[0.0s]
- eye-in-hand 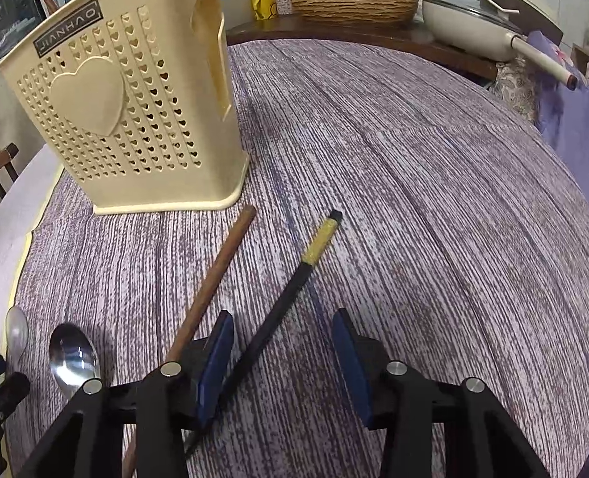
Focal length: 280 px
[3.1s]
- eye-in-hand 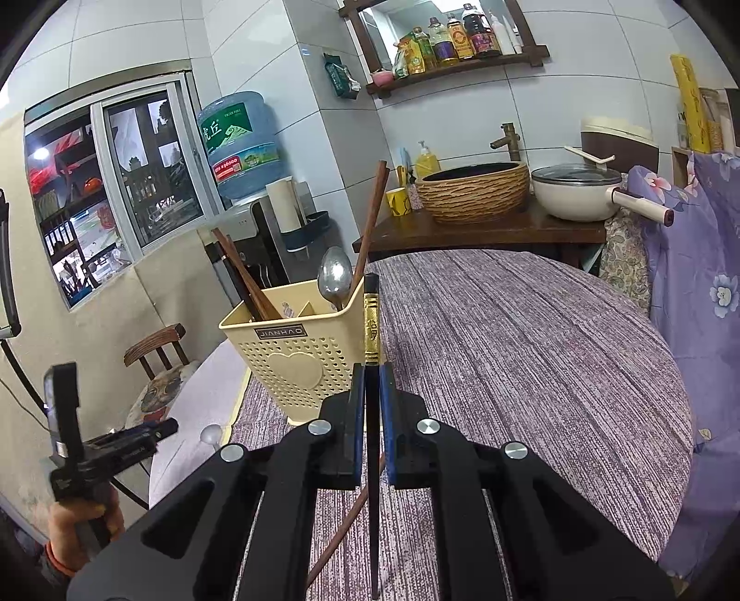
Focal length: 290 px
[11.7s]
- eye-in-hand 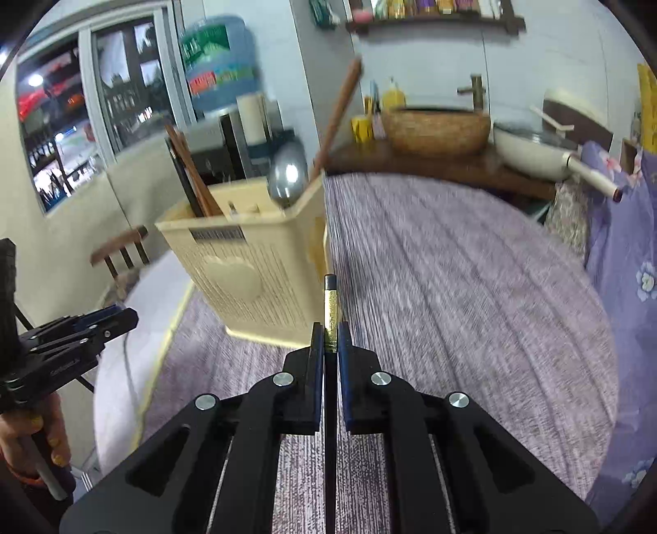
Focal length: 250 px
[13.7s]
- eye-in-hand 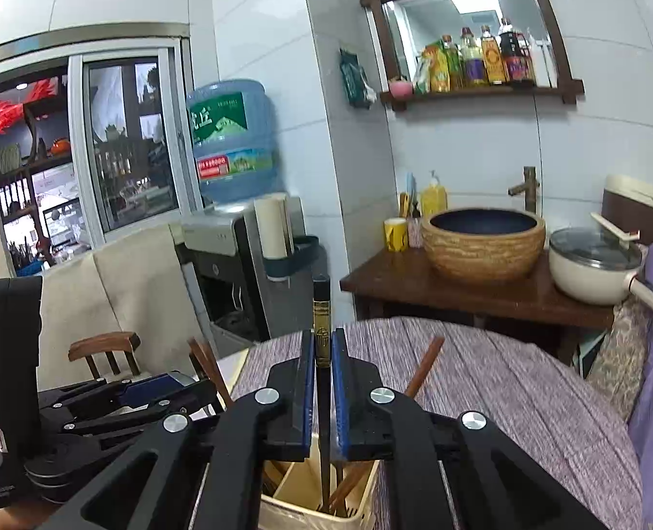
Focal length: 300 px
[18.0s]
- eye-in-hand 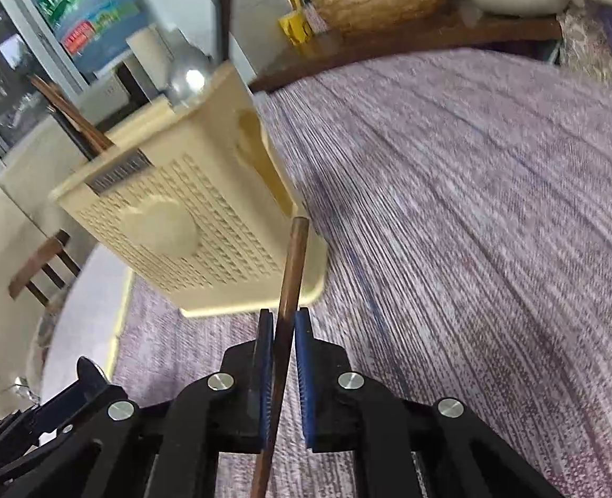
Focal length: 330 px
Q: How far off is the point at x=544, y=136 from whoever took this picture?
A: 0.224 metres
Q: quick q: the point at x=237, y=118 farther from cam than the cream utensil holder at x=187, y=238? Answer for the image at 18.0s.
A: nope
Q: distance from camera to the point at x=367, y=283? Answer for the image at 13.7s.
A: 0.851 metres
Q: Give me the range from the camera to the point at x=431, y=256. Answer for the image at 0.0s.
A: 0.145 metres
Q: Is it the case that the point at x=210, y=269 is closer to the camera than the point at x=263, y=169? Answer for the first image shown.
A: yep
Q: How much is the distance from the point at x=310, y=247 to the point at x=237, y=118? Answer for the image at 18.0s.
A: 0.105 metres
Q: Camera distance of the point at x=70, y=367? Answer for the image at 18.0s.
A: 0.287 metres
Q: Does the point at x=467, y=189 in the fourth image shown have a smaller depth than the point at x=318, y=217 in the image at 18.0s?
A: nope
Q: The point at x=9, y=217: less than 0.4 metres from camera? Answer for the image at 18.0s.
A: nope
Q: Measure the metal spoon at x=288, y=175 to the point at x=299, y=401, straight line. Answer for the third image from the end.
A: 0.172 metres
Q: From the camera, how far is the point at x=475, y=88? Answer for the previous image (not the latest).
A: 0.754 metres
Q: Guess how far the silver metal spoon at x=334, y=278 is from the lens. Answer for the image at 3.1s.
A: 0.264 metres
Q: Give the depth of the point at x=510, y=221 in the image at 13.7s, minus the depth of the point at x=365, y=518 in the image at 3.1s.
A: 0.623 metres
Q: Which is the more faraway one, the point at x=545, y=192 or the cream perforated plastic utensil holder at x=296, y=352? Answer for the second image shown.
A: the point at x=545, y=192
